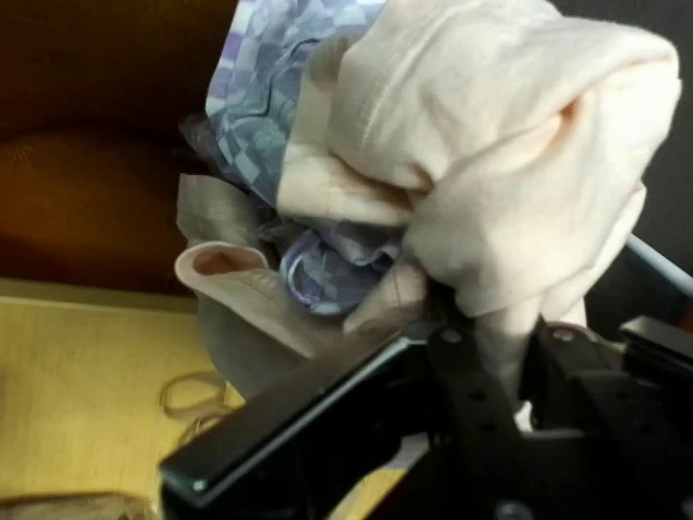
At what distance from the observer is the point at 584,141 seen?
12.0 cm

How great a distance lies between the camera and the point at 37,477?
1.339ft

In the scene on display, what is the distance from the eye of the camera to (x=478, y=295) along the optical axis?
131 millimetres

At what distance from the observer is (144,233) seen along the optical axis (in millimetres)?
667

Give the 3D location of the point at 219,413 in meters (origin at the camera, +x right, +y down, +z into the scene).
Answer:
(-0.097, 0.119, 0.421)

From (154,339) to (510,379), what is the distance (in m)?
0.31

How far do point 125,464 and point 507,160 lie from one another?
0.40 meters

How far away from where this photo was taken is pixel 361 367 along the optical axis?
0.11 m

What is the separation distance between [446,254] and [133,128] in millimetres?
540

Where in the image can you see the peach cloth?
(499, 159)

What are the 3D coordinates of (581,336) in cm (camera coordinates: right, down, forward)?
(5.8, 1.9, 12.6)

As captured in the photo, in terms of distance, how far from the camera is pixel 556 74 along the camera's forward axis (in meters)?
0.12

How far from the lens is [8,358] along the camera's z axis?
373 mm

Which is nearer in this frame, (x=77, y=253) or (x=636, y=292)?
(x=77, y=253)

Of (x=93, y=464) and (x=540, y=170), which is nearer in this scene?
(x=540, y=170)

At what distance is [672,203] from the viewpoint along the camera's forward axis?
133.2cm

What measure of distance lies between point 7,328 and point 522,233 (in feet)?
1.18

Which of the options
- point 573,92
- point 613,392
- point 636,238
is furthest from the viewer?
point 636,238

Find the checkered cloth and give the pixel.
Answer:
(260, 108)
